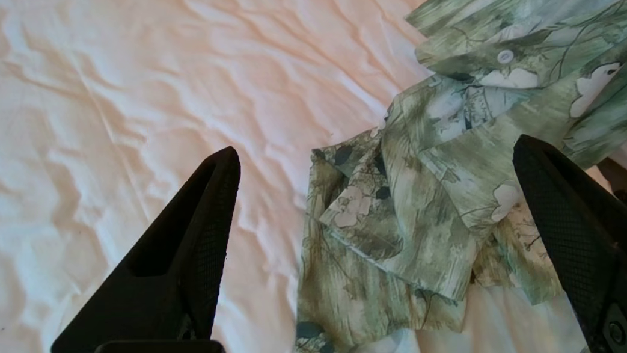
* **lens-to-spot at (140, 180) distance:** 40.4 cm
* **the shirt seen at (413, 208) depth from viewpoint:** 38.8 cm
